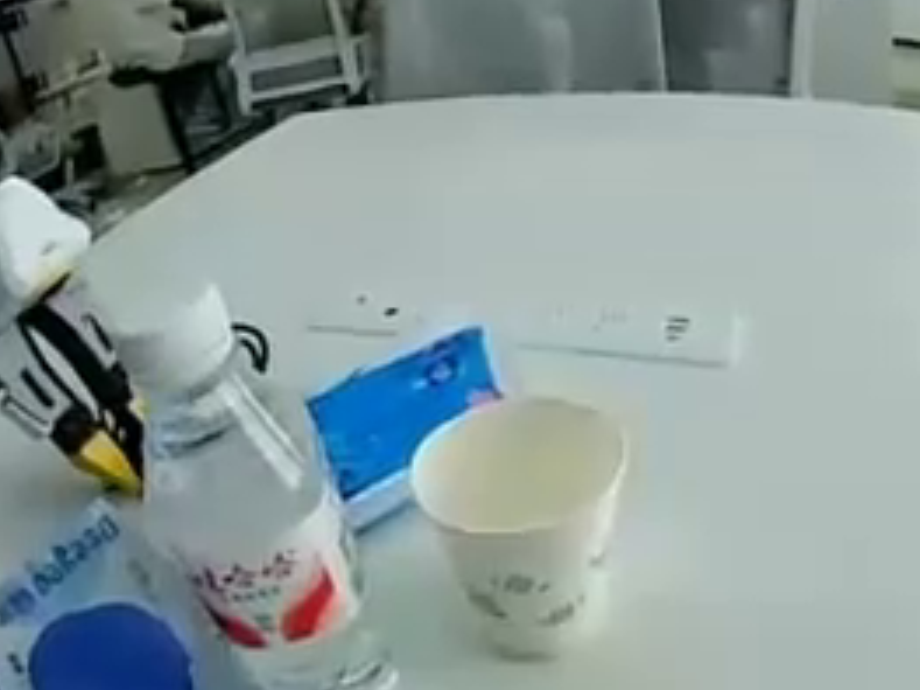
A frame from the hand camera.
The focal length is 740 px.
- To get to the white power strip, which way along the depth axis does the paper cup move, closer to the camera or farther from it?
[1] closer [2] farther
- [2] farther
- If the paper cup were slid to the white power strip, which way would it move in the image, down or up?
[1] up [2] down
- [1] up
- Does the paper cup measure less than 20 centimetres in width?
[1] No [2] Yes
- [2] Yes
